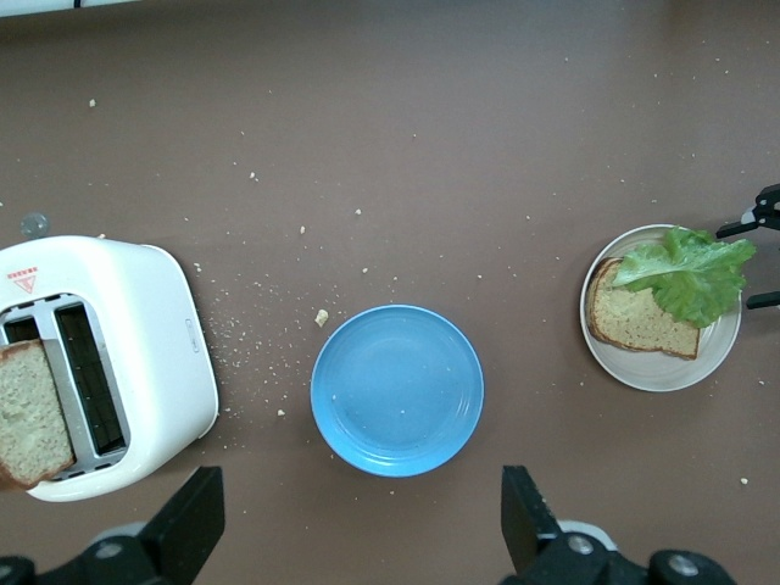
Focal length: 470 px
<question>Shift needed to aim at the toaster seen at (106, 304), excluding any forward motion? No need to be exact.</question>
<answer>left by 228 mm; up by 37 mm</answer>
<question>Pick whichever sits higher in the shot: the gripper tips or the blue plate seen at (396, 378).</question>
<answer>the blue plate seen at (396, 378)</answer>
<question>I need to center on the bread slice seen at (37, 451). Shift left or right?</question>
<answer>left</answer>
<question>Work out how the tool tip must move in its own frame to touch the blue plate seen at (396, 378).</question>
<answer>right by 13 mm; down by 67 mm; forward by 388 mm</answer>
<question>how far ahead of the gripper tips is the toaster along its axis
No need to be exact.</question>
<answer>228 mm</answer>
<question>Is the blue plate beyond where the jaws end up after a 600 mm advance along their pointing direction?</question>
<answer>nope</answer>
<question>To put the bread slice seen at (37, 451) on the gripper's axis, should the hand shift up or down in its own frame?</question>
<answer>down</answer>
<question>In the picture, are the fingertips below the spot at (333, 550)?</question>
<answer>nope</answer>
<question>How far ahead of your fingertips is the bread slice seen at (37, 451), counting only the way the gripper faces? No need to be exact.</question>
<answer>188 mm</answer>
